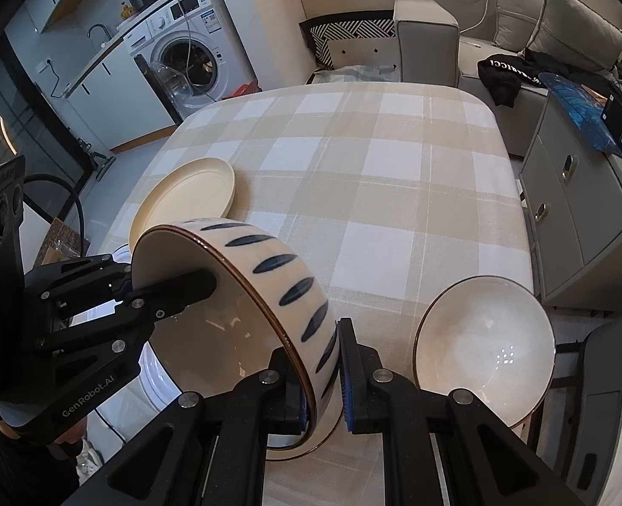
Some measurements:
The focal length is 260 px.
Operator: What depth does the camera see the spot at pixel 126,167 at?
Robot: 157.3 cm
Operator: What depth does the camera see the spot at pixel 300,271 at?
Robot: 9.9 cm
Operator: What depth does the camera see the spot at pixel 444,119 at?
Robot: 33.7 cm
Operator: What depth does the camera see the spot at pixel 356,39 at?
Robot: 110.0 cm
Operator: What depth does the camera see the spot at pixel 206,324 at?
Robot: 15.3 cm
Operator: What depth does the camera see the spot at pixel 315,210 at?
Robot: 30.6 cm
